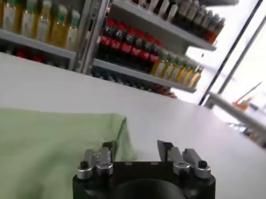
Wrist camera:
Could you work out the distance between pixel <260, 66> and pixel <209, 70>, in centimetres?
Around 88.4 centimetres, point to point.
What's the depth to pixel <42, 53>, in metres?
1.120 metres.
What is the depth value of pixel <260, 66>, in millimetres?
About 2567 millimetres.
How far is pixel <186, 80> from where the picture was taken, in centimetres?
The depth is 142.3 centimetres.
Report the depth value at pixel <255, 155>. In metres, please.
Approximately 0.563 metres.
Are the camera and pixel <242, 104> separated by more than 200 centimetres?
no
